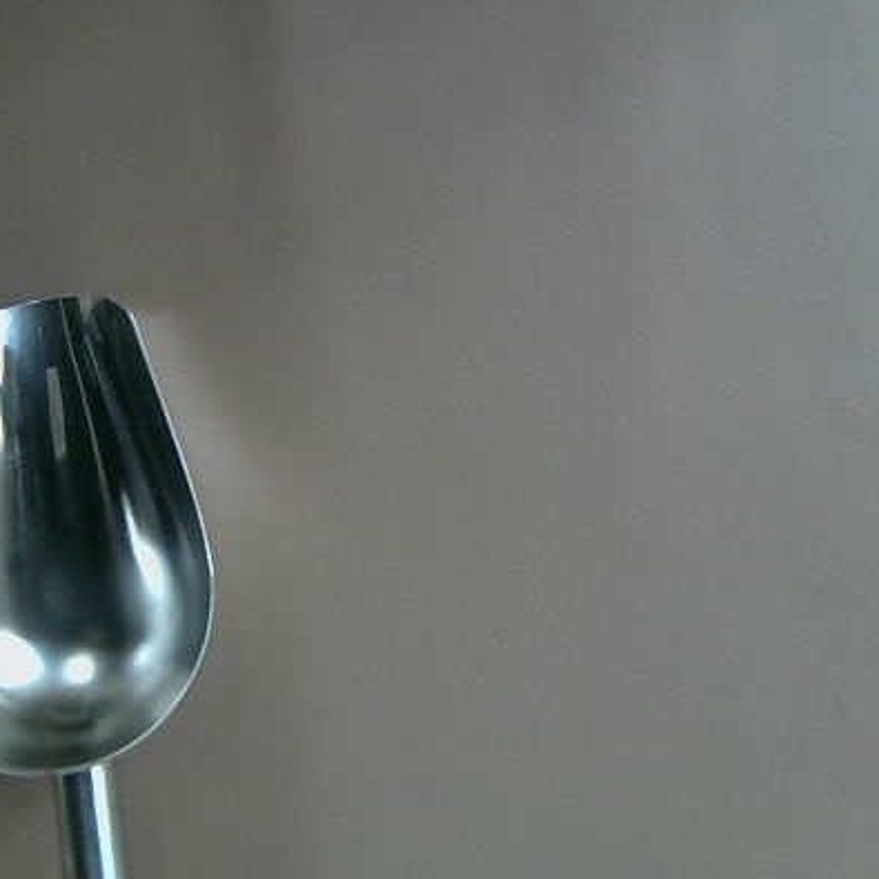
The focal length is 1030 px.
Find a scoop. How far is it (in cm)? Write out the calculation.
Location: (50, 566)
Opposite edges: (53, 299), (53, 775)
Span in the image = 775 - 299 = 476 px
Real span ≈ 14.7 cm
Depth = focal length × real span / span in the image = 1030 × 14.7 / 476 = 31.8 cm
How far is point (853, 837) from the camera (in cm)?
33.4
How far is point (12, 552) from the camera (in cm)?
32.1
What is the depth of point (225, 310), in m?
0.346
